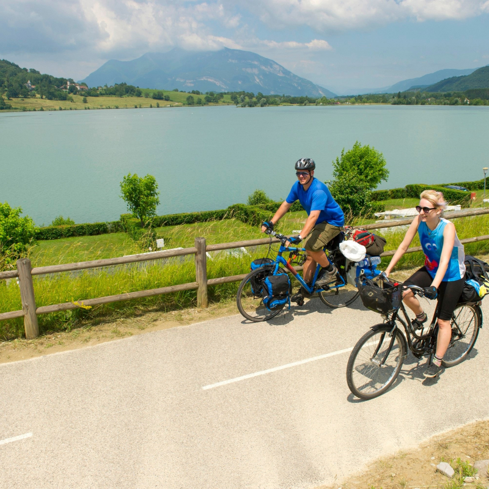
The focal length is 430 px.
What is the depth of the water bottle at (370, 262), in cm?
528.5
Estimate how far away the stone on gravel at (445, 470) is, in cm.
329.3
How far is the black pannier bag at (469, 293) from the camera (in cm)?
420.7
